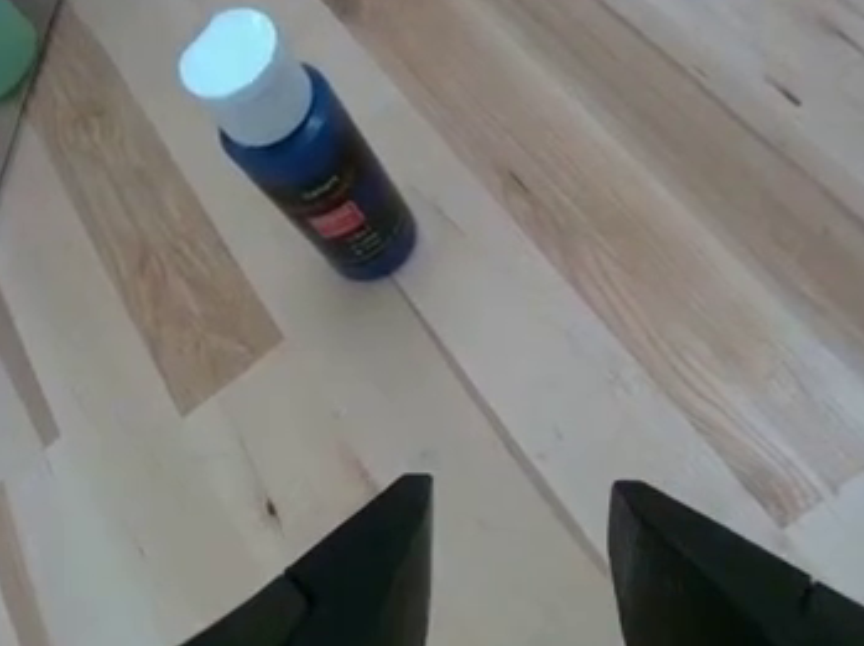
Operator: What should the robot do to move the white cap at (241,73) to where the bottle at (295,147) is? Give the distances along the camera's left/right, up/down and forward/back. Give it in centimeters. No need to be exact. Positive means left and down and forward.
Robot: [-1, 1, 2]
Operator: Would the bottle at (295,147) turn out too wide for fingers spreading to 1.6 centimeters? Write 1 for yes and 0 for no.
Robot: 1
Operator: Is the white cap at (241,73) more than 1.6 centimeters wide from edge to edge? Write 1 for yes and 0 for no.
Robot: 1
